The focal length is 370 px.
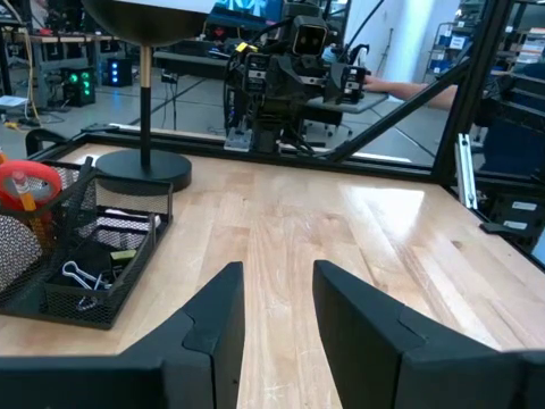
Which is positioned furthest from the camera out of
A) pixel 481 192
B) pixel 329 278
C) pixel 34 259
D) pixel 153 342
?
pixel 481 192

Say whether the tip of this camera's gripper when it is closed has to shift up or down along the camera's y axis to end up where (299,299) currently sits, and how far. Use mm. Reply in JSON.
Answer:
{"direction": "down", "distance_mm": 73}

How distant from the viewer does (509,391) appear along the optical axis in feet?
0.127

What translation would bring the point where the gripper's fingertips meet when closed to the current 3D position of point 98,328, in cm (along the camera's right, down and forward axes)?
(-14.4, 8.2, 17.9)

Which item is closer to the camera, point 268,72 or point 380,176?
point 268,72

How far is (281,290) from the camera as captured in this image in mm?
374

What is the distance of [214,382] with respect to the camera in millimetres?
57

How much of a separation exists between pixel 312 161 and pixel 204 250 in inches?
15.31

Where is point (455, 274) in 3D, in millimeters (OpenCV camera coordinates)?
(216, 83, 453)

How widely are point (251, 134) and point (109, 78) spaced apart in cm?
505.8

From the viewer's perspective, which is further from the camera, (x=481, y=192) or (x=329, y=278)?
(x=481, y=192)

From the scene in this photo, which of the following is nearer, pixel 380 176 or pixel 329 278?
pixel 329 278

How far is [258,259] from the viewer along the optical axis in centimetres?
42.1

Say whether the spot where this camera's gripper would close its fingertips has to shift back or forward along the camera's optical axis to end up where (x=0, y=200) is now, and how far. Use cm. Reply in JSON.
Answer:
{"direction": "forward", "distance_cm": 11.9}

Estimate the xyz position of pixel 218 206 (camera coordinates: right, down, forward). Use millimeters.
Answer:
(-80, 3, 534)

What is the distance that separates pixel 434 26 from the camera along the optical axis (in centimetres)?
417.2

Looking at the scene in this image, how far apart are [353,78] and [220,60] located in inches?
33.13

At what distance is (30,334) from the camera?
27.3 cm

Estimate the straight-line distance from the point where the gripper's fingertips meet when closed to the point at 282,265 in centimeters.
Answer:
31.0

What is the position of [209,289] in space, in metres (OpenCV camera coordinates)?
(-0.015, 0.020, 0.085)

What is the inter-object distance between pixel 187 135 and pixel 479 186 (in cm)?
61.8

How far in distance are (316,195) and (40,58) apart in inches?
175.86

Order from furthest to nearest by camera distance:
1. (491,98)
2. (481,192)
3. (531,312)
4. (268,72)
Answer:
(481,192) → (491,98) → (268,72) → (531,312)

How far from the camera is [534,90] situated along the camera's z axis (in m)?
0.714

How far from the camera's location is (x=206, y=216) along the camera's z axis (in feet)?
1.636

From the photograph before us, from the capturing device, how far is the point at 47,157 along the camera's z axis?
584 mm

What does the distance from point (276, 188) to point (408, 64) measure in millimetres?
4399
